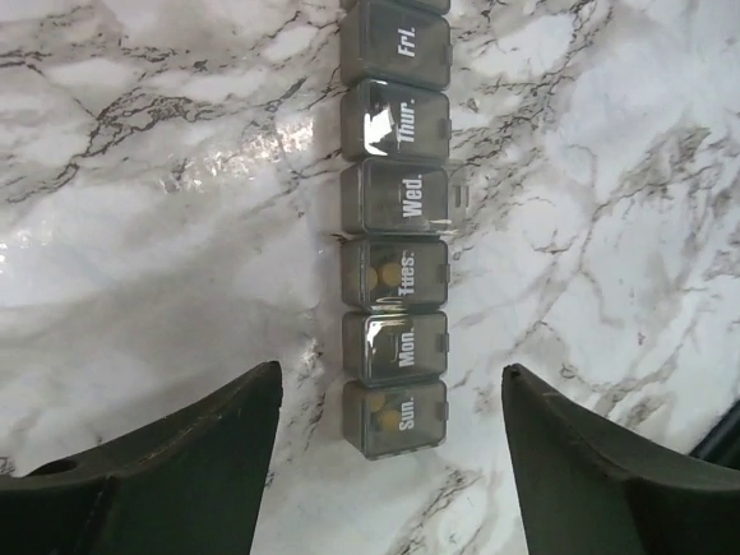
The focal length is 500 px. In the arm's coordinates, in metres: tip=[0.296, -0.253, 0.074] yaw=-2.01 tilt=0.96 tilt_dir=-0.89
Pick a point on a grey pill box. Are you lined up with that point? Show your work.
Grey pill box: pixel (392, 41)
Going straight down, the gripper lands at: (318, 353)
Gap right in the picture ≈ 0.018 m
Gap up in the picture ≈ 0.115 m
Picture right, in the arm's axes = (cos(yaw), sin(yaw)) = (cos(-2.01), sin(-2.01)) = (-0.425, -0.905)
Picture up, in the arm's axes = (-sin(yaw), cos(yaw)) = (0.905, -0.425)
Move = gap right × picture right + gap up × picture up = 0.018 × (-0.425, -0.905) + 0.115 × (0.905, -0.425) = (0.096, -0.065) m
Goal = tip + move = (0.296, -0.253) + (0.096, -0.065) = (0.392, -0.318) m
Distance to move = √(0.096² + (-0.065)²) = 0.116 m
Lined up (within 0.02 m)? 0.116 ≥ 0.02, so no
